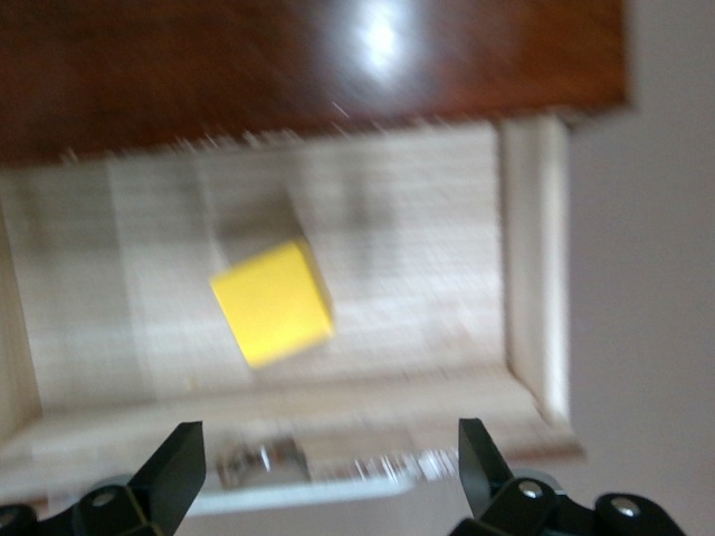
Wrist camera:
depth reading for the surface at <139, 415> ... 0.262 m
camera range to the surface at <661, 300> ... 0.313 m
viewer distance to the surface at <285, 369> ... 0.276 m
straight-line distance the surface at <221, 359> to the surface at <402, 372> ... 0.116 m
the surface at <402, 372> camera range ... 0.281 m
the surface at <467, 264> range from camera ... 0.273 m
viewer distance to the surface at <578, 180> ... 0.296 m
